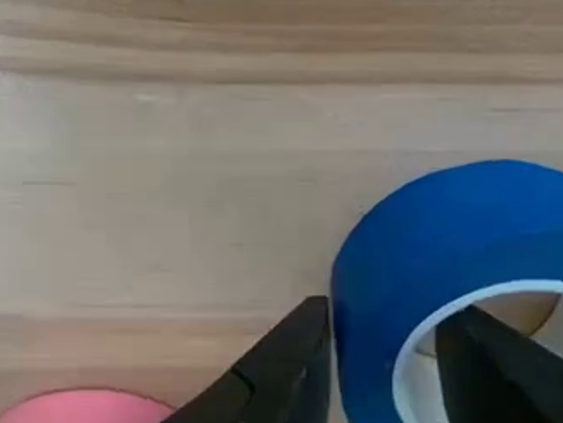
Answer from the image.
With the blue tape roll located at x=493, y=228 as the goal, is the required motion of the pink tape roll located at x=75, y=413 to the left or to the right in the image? Right
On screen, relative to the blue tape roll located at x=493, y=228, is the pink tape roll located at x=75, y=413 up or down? Down
